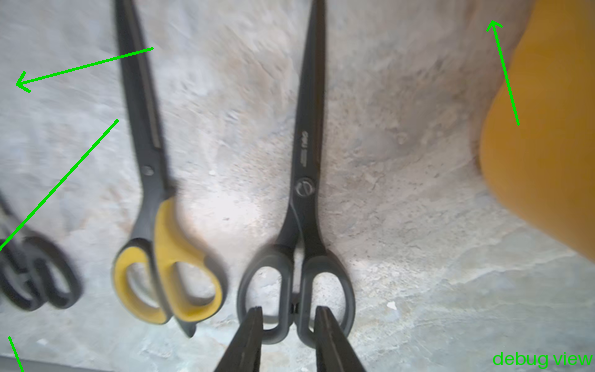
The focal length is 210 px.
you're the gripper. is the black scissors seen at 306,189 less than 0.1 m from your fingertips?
Yes
